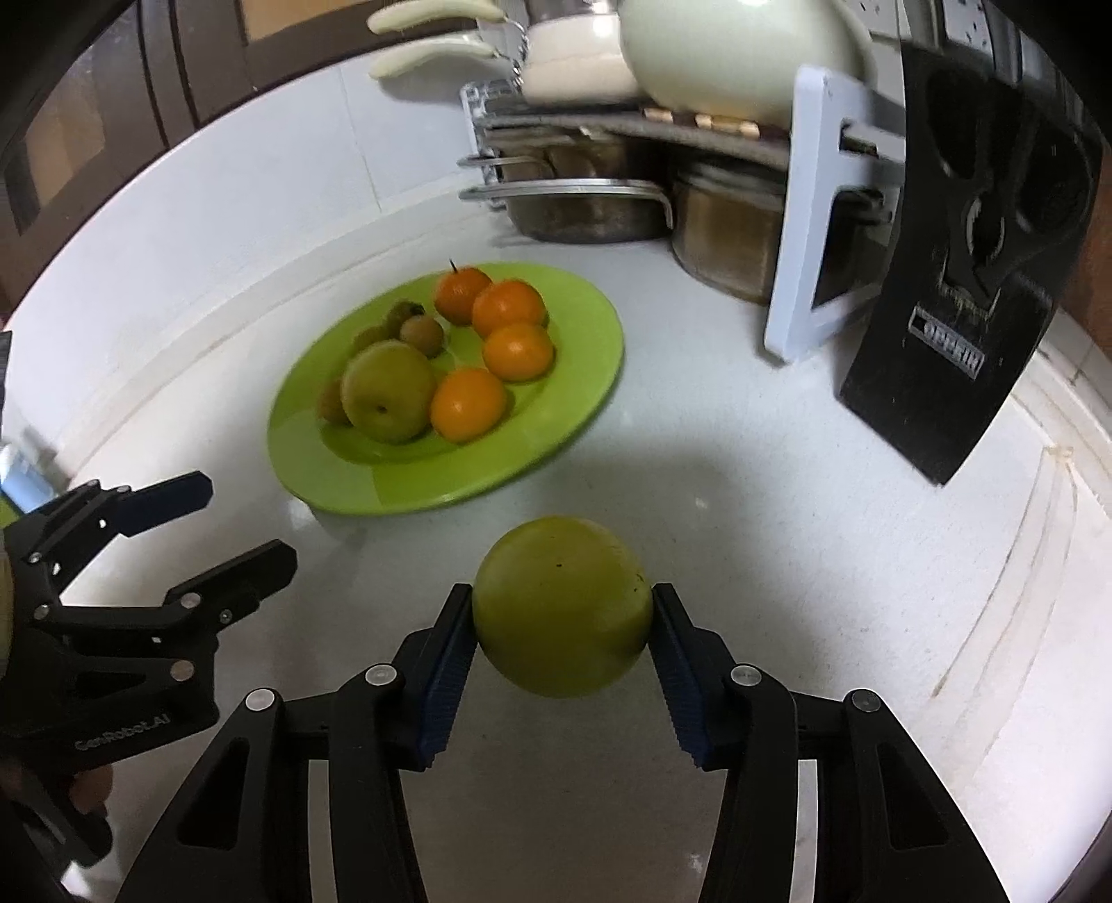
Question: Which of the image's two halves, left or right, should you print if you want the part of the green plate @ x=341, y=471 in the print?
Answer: left

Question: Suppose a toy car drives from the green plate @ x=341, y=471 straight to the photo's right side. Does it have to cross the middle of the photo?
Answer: yes

